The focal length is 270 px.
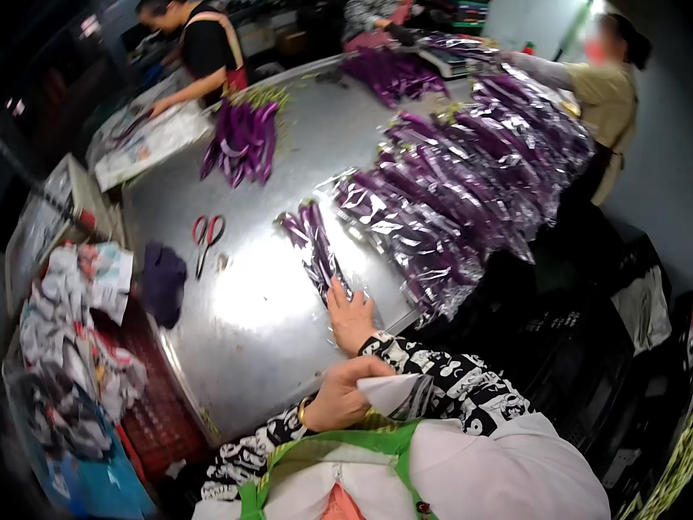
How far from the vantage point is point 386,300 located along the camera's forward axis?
59.0 cm

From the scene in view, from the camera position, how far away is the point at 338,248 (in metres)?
0.64

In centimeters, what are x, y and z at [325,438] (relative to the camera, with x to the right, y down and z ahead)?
(-2.0, 16.9, 21.2)

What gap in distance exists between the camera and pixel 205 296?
0.61 metres

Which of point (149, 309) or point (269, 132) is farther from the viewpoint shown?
point (269, 132)

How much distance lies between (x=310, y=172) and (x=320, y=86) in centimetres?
49.0

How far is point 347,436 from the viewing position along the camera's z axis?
0.20m

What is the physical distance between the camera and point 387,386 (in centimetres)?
23.3

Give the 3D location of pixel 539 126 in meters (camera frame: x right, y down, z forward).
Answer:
(0.594, -0.414, 0.582)

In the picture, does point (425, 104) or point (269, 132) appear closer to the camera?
point (269, 132)

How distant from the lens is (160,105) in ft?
2.46

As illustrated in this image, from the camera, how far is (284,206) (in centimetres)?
69.8

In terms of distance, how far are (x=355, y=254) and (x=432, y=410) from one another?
1.283ft

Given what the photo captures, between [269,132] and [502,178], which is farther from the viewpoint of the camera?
[269,132]

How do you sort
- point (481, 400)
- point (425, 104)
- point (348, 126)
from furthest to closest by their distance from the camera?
point (425, 104)
point (348, 126)
point (481, 400)

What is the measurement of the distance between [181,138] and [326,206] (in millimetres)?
724

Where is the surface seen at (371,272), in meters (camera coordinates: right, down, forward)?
(0.058, 0.029, 0.618)

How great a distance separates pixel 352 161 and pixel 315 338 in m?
0.52

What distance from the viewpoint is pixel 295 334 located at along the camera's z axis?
0.58 metres

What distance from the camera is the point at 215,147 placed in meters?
0.76

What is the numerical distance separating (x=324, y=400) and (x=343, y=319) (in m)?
0.24

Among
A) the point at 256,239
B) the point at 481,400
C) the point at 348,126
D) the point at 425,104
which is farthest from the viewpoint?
the point at 425,104

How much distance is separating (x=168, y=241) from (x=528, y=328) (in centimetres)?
127.8
